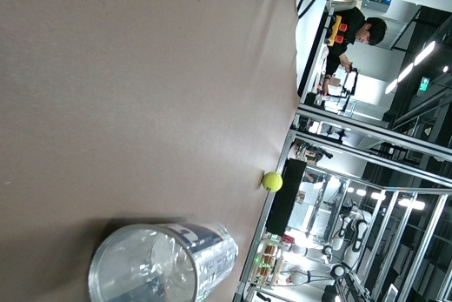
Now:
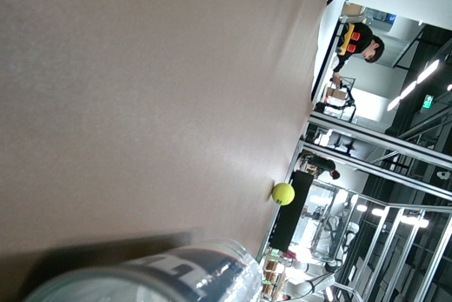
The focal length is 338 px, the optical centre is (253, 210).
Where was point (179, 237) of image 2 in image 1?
[176, 219]
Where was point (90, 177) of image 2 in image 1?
[128, 181]
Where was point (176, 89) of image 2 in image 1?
[171, 125]
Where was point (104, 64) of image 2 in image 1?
[135, 126]
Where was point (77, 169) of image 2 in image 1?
[123, 178]
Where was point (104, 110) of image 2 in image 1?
[134, 147]
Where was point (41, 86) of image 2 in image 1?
[111, 144]
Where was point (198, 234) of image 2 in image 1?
[192, 218]
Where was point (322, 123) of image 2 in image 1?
[310, 115]
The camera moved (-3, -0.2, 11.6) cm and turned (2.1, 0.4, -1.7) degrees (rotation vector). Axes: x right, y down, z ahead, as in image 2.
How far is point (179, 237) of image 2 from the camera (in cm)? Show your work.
In image 1: (176, 219)
Lens distortion: small
Corrected for the turn = (176, 219) rotated by (-2.1, -0.4, 1.7) degrees = (173, 229)
Disparity in y = 229 - 237 = -8 px, too small to triangulate
Depth by eye ~ 25.9 cm
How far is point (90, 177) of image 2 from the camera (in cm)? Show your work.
In image 1: (128, 181)
Lens distortion: small
Corrected for the turn = (128, 181) rotated by (-2.1, -0.4, 1.7) degrees = (126, 190)
Disparity in x = 126 - 90 = 36 px
Pixels from centre = 126 - 253 = -127 px
Depth = (focal length * move right - pixels from centre * move ahead) / disparity = (338 * (-3) - (-127) * 11.6) / 36 = (-1014 - (-1473.2)) / 36 = 459.2 / 36 = 12.8 cm
